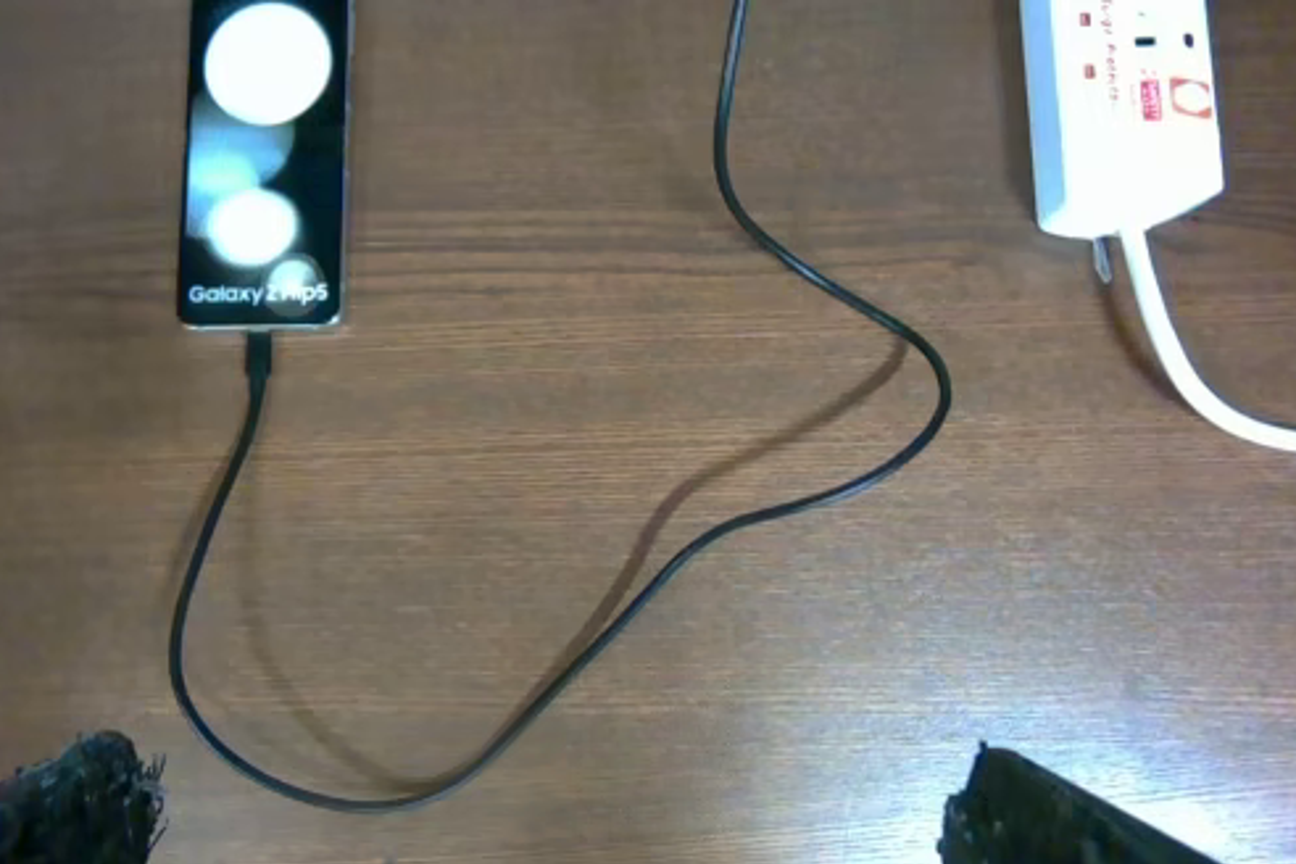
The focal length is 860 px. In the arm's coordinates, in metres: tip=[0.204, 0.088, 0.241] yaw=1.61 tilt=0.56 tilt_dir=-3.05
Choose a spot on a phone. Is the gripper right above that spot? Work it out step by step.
Phone: pixel (264, 214)
Where the gripper would land: (582, 640)
Error right in the picture ~ -0.136 m
Error up in the picture ~ 0.178 m
Picture right, in the arm's axes = (cos(yaw), sin(yaw)) = (cos(1.61), sin(1.61)) = (-0.039, 0.999)
Picture up, in the arm's axes = (-sin(yaw), cos(yaw)) = (-0.999, -0.039)
Move = error right * picture right + error up * picture up = -0.136 * (-0.039, 0.999) + 0.178 * (-0.999, -0.039) = (-0.173, -0.143) m
Goal = tip + move = (0.204, 0.088) + (-0.173, -0.143) = (0.031, -0.055) m
Length of the move = sqrt((-0.173)**2 + (-0.143)**2) = 0.224 m
Lined up (within 0.02 m)? 0.224 >= 0.02, so no
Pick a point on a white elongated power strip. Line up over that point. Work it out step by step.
White elongated power strip: pixel (1126, 130)
Where the gripper would land: (582, 640)
Error right in the picture ~ 0.218 m
Error up in the picture ~ 0.203 m
Picture right, in the arm's axes = (cos(yaw), sin(yaw)) = (cos(1.61), sin(1.61)) = (-0.039, 0.999)
Picture up, in the arm's axes = (-sin(yaw), cos(yaw)) = (-0.999, -0.039)
Move = error right * picture right + error up * picture up = 0.218 * (-0.039, 0.999) + 0.203 * (-0.999, -0.039) = (-0.211, 0.210) m
Goal = tip + move = (0.204, 0.088) + (-0.211, 0.210) = (-0.007, 0.298) m
Length of the move = sqrt((-0.211)**2 + 0.210**2) = 0.298 m
Lined up before the move (within 0.02 m)? 0.298 >= 0.02, so no
